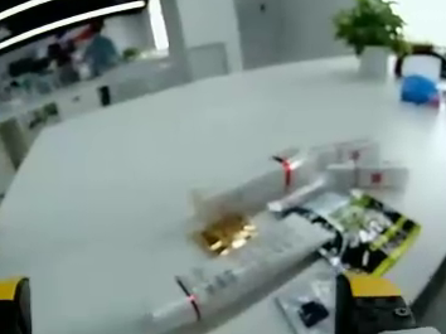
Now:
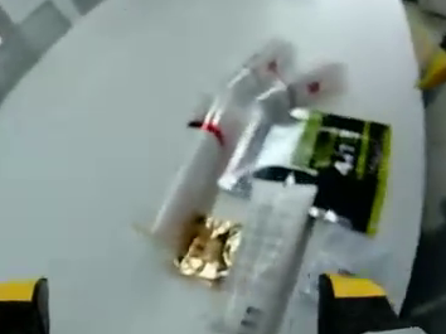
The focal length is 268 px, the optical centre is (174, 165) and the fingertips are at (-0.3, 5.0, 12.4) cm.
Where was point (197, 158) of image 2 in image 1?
[263, 178]
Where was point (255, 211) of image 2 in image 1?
[280, 228]
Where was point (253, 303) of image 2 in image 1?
[235, 270]
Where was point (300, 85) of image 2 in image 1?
[365, 171]
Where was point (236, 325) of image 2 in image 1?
[210, 277]
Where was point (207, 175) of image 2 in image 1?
[263, 196]
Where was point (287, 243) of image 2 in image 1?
[291, 254]
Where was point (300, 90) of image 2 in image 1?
[364, 175]
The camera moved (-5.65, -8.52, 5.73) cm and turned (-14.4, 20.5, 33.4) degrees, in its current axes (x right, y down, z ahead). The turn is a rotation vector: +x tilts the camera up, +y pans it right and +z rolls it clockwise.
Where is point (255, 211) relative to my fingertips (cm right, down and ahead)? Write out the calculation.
Same point in image 1: (280, 228)
Lens distortion: large, but it has little effect on this depth
Without the rotation = (280, 228) rotated by (14.4, -20.5, -33.4) degrees = (180, 124)
Parallax in y = 124 - 211 = -87 px
Pixels from centre = 124 - 165 = -41 px
Depth = (focal length * move down - pixels from centre * move ahead) / parallax = (268 * (-8.52) - (-41) * 5.73) / (-87) = (-2283.36 - (-234.93)) / (-87) = -2048.43 / (-87) = 23.5 cm
Right of the camera ~ 7.4 cm
Down from the camera ~ 4.1 cm
Offset = (right, down, depth) - fingertips = (7.4, 4.1, 23.5) - (-0.3, 5.0, 12.4) = (7.7, -0.9, 11.1) cm
Would the fingertips close on that exact spot? no
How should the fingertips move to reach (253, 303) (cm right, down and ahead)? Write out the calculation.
Same point in image 1: (235, 270)
Lens distortion: too large to triangulate
Estimated depth ~ 17.1 cm
Right of the camera ~ 5.8 cm
Down from the camera ~ 10.0 cm
Offset = (right, down, depth) - fingertips = (5.8, 10.0, 17.1) - (-0.3, 5.0, 12.4) = (6.1, 5.0, 4.7) cm
Would the fingertips close on that exact spot? no
